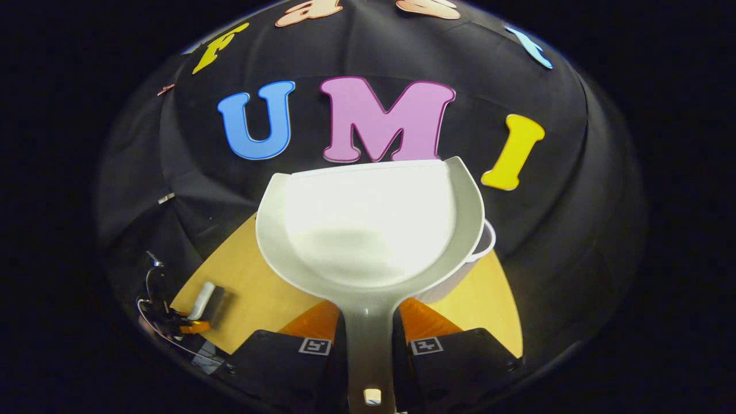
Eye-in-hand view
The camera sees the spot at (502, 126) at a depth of 30.5 centimetres.
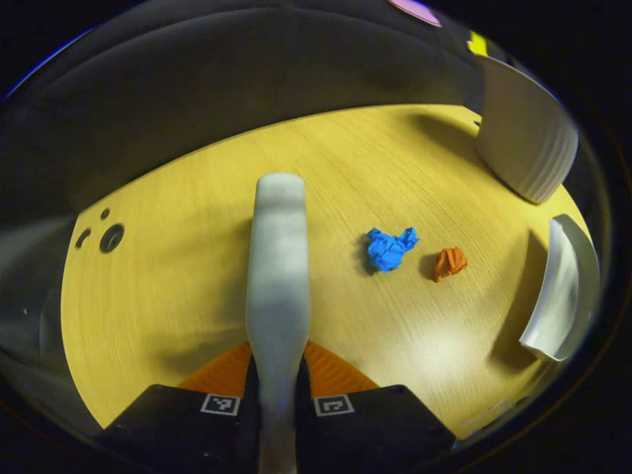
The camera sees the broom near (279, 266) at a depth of 11.7 centimetres.
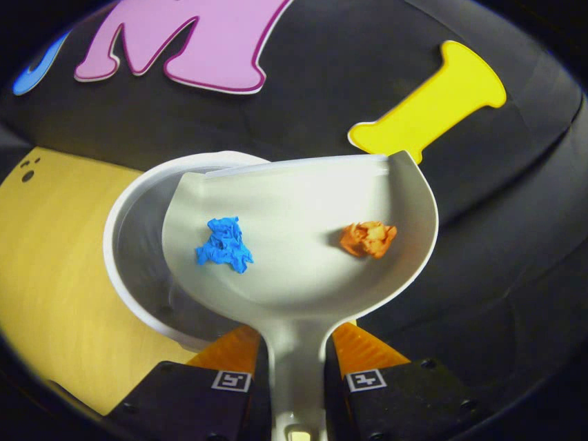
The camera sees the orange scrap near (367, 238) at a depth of 15.3 centimetres.
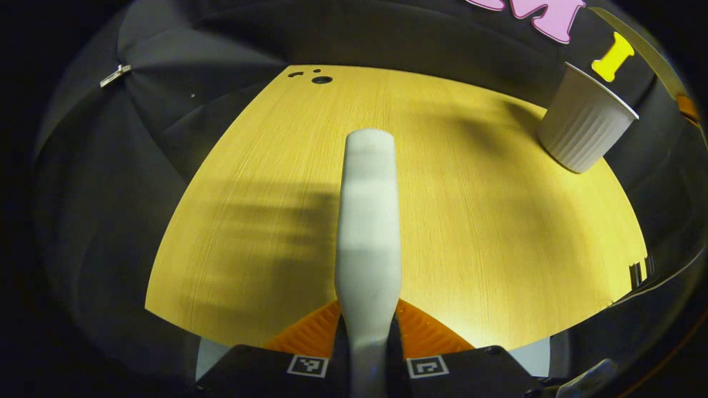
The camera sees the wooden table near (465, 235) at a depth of 26.8 centimetres.
